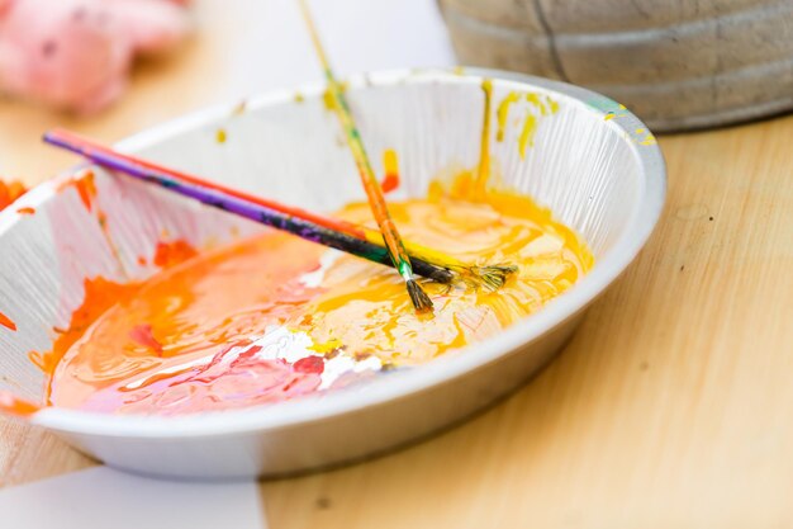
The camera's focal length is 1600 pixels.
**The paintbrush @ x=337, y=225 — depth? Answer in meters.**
0.556 m, roughly.

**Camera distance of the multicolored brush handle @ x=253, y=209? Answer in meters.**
About 0.569 m.

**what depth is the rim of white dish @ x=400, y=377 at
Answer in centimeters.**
The camera is 44.9 cm from the rim of white dish @ x=400, y=377.

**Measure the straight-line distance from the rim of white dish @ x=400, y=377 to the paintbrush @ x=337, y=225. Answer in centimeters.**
~11.9 cm

